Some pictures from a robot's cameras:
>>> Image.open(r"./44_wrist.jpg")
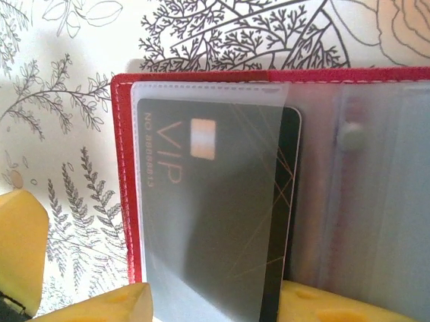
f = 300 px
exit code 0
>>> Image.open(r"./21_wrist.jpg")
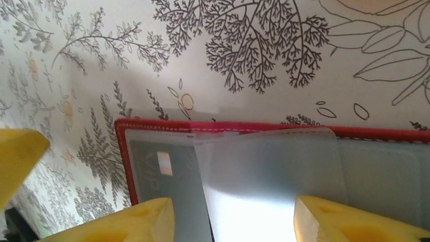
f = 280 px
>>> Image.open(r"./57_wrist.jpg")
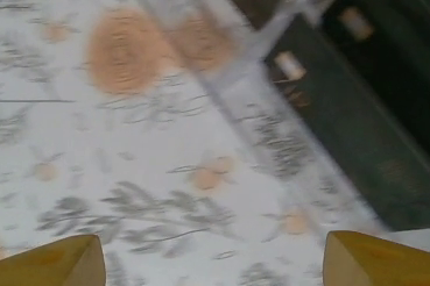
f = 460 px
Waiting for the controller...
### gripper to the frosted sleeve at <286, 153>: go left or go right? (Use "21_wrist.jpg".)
That's right.

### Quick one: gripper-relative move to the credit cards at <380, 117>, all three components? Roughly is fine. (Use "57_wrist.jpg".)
0.05m to the right, 0.00m up and 0.06m forward.

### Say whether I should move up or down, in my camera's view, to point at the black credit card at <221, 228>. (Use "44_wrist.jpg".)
Direction: up.

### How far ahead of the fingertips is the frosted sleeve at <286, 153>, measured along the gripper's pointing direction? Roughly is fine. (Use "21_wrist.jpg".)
0.01m along the approach axis.

